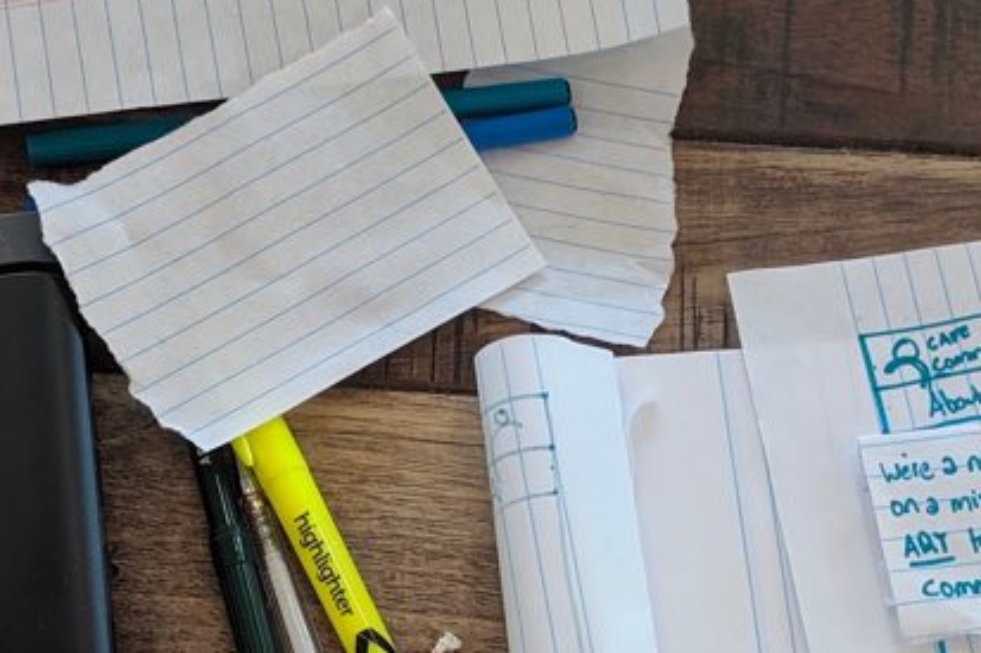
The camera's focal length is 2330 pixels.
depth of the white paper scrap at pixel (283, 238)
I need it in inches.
Approximately 25.0 in.
